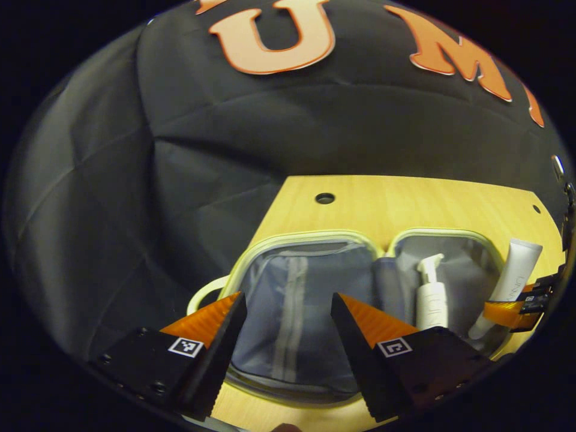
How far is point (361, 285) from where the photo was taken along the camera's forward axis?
0.879ft

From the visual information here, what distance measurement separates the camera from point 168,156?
0.593 meters

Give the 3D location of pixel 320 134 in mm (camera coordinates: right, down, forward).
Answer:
(92, -269, 503)

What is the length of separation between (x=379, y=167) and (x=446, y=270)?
0.404 meters

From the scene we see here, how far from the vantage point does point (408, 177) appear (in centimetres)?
57.6

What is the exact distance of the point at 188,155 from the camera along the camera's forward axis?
0.610 meters

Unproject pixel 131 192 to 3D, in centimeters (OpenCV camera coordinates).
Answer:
(-55.7, -9.7, 51.4)

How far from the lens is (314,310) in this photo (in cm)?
26.2

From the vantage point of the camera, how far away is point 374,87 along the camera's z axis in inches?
13.44

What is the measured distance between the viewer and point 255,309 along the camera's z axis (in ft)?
0.928

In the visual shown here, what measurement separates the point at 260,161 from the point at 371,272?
527 mm

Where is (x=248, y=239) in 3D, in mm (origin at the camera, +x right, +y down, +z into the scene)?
(-176, 115, 827)

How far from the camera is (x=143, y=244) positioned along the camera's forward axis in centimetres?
56.8

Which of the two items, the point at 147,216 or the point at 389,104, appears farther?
the point at 147,216

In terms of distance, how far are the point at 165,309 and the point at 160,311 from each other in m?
0.031

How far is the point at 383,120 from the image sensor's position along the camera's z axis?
0.413 meters

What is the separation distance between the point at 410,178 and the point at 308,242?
0.492 meters

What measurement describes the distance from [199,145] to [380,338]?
28.49 inches

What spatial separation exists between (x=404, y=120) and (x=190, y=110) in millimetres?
644

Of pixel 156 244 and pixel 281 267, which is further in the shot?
pixel 156 244

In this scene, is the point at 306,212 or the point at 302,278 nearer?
the point at 302,278
